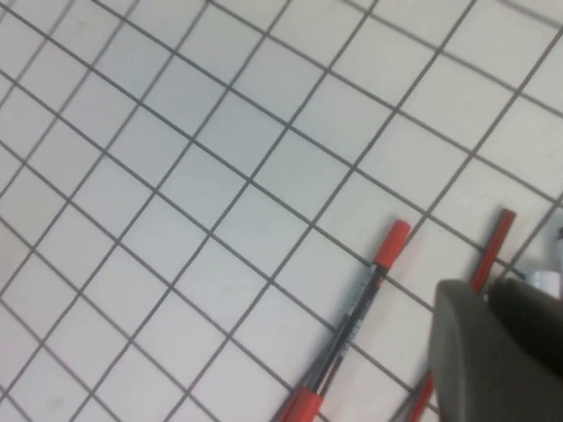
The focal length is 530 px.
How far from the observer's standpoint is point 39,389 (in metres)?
0.322

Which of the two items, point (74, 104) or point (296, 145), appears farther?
point (74, 104)

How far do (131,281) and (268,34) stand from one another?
0.558 ft

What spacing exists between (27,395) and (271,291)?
0.164 meters

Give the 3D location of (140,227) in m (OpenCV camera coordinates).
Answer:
(-0.082, 0.006, 0.325)

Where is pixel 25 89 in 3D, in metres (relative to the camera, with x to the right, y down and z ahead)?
(-0.168, -0.087, 0.362)

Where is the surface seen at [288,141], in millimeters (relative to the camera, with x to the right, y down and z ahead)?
(8, -44, 307)

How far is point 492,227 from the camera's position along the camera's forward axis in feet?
0.871

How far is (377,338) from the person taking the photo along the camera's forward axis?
0.275 m

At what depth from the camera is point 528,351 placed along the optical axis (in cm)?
8.9

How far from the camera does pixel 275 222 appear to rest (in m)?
0.301

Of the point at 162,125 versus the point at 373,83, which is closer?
the point at 373,83

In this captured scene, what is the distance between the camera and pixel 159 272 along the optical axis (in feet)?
1.037

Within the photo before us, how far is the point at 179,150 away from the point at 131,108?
0.045 m

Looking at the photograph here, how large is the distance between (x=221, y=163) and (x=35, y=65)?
0.513ft

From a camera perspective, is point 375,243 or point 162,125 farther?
point 162,125

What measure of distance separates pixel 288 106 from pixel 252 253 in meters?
0.088

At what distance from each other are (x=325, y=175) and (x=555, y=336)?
0.696ft

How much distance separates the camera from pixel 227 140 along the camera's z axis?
1.047ft

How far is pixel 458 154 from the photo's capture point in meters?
0.276

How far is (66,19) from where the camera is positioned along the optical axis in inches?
14.32
